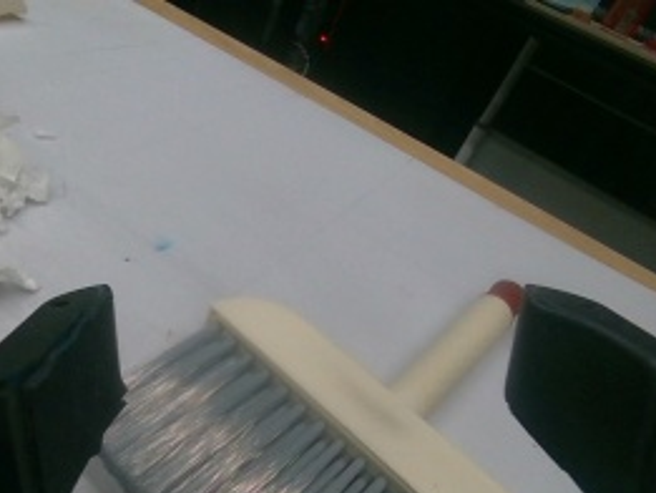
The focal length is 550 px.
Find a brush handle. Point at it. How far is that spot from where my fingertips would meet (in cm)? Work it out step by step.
Where the fingertips would meet: pixel (313, 333), depth ≈ 11.2 cm
Brush handle: pixel (481, 325), depth ≈ 29.5 cm
Forward = object depth - fingertip depth = 29.5 - 11.2 = 18.3 cm
Right of the fingertips ≈ 10.5 cm
Down from the fingertips ≈ 0.7 cm
Distance = √(forward² + right² + down²) = √(18.3² + 10.5² + 0.7²) = 21.1 cm
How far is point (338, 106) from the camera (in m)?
0.549
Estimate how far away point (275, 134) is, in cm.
41.4
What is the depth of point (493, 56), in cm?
155.1
